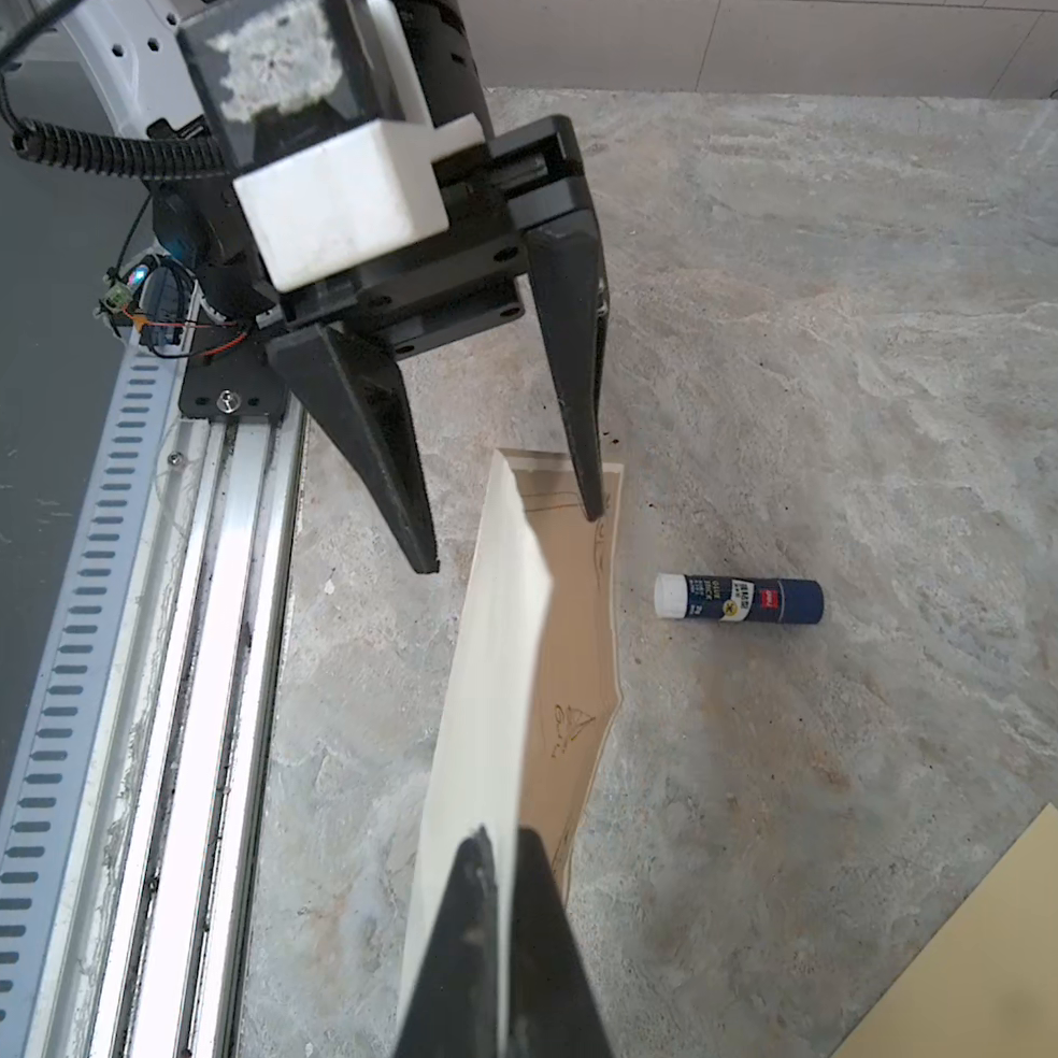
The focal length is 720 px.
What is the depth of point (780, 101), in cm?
67.3
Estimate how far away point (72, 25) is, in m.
0.36
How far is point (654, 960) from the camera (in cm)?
36.9
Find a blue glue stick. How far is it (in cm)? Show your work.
Location: (688, 595)
Edges: (653, 596), (822, 602)
Apparent size = √((822 − 653)² + (602 − 596)²) = 169 px
Real size ≈ 10.2 cm
Distance from the camera = focal length × real size / apparent size = 720 × 10.2 / 169 = 43.5 cm
